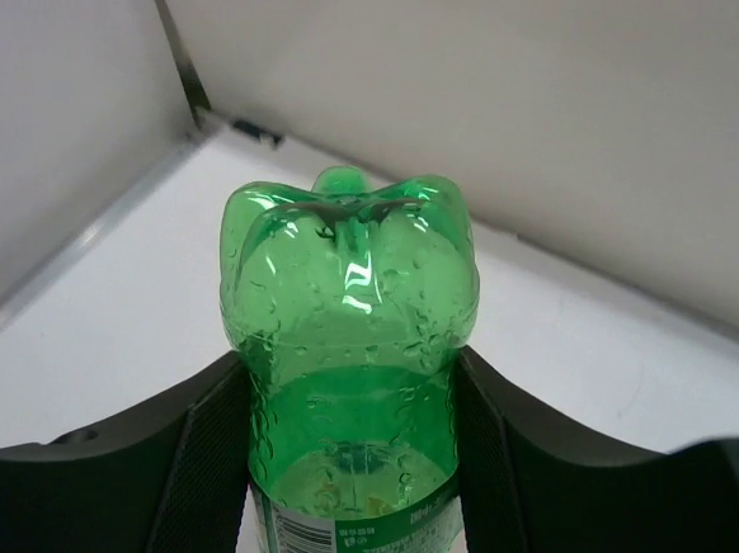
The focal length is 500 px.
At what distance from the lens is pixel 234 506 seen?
0.11m

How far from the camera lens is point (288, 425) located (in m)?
0.11

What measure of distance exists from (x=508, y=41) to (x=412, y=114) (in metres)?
0.19

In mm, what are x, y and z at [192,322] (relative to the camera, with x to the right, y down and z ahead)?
(-248, 65, 698)

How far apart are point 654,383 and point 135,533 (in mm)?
696

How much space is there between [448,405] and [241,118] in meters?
0.90

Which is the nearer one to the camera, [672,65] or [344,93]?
[672,65]

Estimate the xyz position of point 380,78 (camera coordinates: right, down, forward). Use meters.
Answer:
(0.015, -0.266, 0.672)

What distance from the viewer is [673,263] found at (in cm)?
64.5

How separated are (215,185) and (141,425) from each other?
0.80 meters

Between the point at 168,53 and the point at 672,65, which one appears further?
the point at 168,53

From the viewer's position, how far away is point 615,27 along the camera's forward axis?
46.6cm

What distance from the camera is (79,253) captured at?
0.80m

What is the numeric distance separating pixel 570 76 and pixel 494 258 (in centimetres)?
28.3

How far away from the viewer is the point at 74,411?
2.082 feet

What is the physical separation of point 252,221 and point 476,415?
0.221 ft

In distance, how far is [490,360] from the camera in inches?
25.69

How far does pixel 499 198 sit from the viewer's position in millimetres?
729

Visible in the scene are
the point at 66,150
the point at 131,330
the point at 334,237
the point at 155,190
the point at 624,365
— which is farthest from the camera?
the point at 155,190

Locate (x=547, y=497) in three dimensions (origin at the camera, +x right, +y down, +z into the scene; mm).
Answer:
(22, 27, 59)

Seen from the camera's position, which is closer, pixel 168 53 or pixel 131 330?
pixel 131 330

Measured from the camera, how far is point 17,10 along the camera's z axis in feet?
2.04

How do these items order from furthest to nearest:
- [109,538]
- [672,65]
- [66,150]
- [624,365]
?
[66,150] → [624,365] → [672,65] → [109,538]
